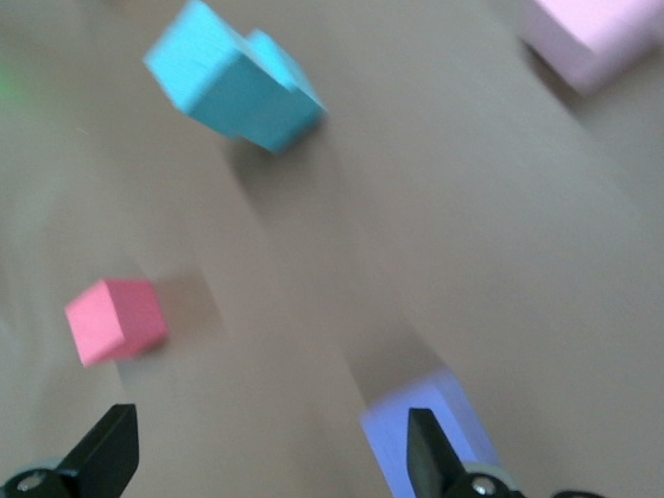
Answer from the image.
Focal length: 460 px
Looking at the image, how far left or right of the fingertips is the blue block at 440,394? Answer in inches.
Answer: I'd say 3.7 inches to the right.
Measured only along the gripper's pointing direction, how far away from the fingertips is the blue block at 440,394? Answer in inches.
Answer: I'd say 4.5 inches.
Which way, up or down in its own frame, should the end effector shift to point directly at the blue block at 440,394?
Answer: Go down.
